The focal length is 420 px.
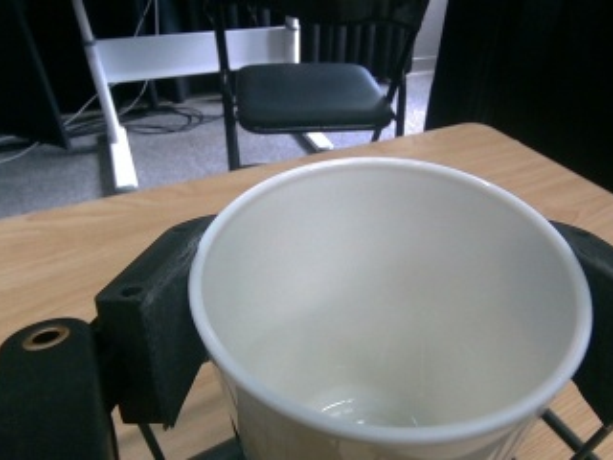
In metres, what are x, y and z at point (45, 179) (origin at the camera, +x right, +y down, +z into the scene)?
(-0.905, -0.176, 1.506)

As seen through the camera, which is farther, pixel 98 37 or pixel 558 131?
pixel 98 37

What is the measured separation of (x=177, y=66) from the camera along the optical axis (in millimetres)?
1618

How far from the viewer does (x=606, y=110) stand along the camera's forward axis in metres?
1.06

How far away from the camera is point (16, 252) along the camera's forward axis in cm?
31.3

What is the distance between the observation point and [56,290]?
0.926 ft

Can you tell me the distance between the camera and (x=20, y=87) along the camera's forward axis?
133.2cm

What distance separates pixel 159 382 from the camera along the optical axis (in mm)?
72

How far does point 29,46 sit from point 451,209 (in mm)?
1474

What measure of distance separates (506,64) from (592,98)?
257 millimetres

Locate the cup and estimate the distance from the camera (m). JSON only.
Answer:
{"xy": [389, 288], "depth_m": 0.114}

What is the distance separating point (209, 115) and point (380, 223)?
194.7 centimetres

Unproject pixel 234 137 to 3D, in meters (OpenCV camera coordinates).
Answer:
(-0.172, -0.227, 1.032)

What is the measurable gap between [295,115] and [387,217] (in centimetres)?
86.9

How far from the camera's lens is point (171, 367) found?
0.07m

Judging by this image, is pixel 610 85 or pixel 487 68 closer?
pixel 610 85

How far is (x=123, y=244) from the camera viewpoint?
0.32m

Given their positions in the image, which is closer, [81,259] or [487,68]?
[81,259]
